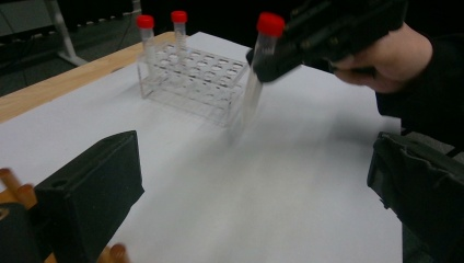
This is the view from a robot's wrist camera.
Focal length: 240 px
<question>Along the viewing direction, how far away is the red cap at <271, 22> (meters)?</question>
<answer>0.188 meters</answer>
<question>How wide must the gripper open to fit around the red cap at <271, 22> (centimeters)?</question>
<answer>2.1 centimeters</answer>
